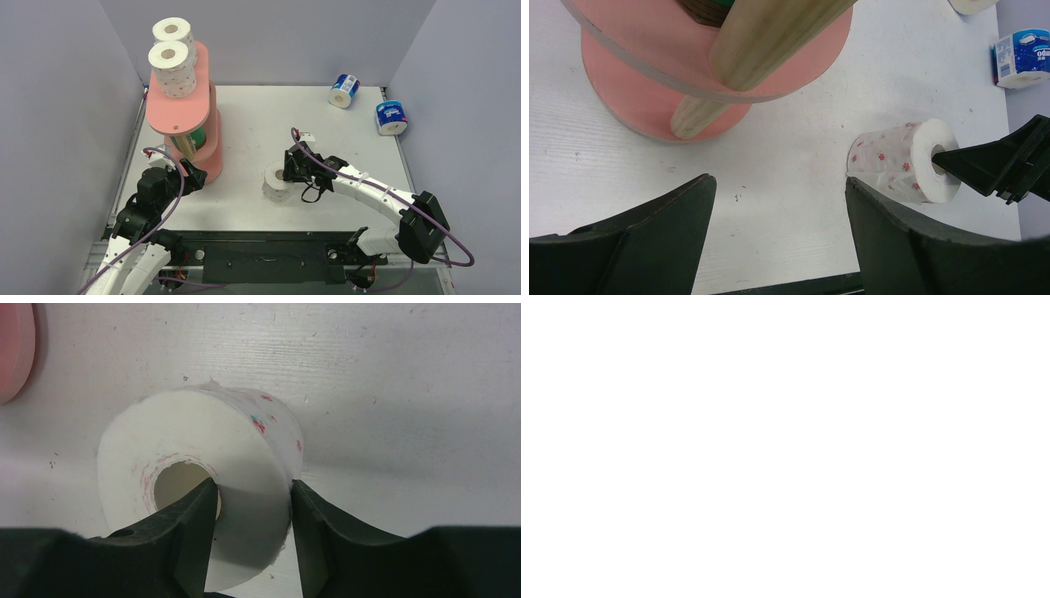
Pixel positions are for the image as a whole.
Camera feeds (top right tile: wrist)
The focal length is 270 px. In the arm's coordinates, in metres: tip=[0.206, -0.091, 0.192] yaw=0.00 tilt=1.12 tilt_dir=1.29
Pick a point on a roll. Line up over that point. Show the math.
Roll: at (891, 161)
Going straight down, the gripper lands at: (705, 187)
Error right in the image ≈ 0.215 m
Error up in the image ≈ 0.036 m
Image right, in the arm's axes = (cos(yaw), sin(yaw)) = (cos(0.00), sin(0.00)) = (1.000, 0.000)
Image up, in the arm's axes = (-sin(yaw), cos(yaw)) = (0.000, 1.000)
Move = error right × image right + error up × image up = 0.215 × (1.000, 0.000) + 0.036 × (0.000, 1.000) = (0.215, 0.036) m
New position = tip + move = (0.206, -0.091) + (0.215, 0.036) = (0.421, -0.055) m
Length of the move = √(0.215² + 0.036²) = 0.218 m
Lined up before the move (within 0.02 m)? 0.218 ≥ 0.02, so no
